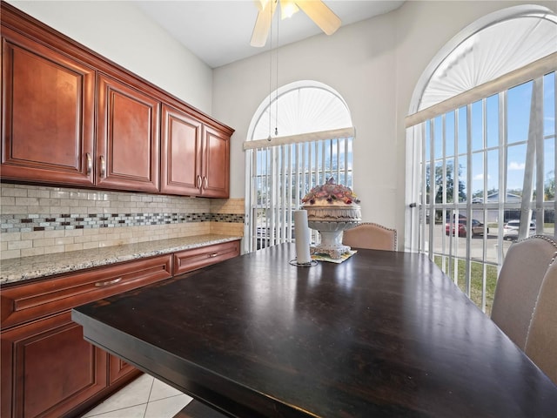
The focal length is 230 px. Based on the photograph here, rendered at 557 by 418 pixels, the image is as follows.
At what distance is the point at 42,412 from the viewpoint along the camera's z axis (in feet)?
4.08

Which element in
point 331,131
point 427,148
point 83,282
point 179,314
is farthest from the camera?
point 331,131

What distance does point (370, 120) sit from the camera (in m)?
2.43

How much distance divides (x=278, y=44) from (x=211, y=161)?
1.65m

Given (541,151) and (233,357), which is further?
(541,151)

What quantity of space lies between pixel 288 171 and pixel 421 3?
1969mm

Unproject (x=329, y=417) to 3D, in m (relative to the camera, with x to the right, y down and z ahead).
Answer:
(0.07, 0.29, 0.33)

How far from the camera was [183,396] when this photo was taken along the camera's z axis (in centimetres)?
166

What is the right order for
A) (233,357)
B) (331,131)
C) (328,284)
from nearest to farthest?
(233,357) < (328,284) < (331,131)

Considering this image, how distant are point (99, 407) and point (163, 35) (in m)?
3.44

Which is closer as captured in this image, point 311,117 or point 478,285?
point 478,285

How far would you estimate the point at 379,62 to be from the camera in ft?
7.79

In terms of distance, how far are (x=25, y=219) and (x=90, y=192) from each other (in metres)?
0.45

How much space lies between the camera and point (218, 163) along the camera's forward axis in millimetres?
3023

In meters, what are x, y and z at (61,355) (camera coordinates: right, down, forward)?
(-1.22, 0.83, 1.32)

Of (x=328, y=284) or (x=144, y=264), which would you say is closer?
(x=328, y=284)

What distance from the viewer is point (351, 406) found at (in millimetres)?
340

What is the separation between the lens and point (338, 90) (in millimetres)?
2598

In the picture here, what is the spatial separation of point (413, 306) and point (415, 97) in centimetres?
221

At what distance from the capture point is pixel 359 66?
8.12 ft

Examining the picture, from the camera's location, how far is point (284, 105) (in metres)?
3.08

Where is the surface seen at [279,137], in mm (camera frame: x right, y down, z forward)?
(16, -902, 2936)

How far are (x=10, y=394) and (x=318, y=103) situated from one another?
3351 millimetres
